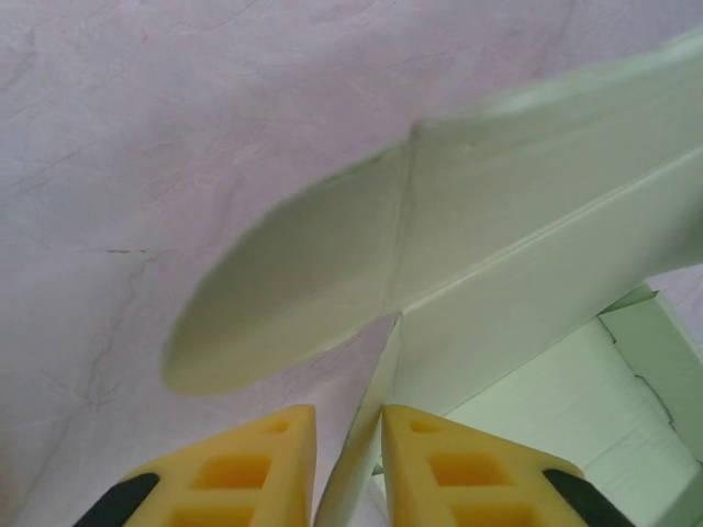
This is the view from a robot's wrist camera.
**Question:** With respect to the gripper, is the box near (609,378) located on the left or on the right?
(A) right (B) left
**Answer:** (A)

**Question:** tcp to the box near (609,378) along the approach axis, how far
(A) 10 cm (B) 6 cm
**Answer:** (A)

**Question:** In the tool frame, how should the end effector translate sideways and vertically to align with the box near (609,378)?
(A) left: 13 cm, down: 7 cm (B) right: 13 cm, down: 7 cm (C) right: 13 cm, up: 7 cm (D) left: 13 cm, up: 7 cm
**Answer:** (B)

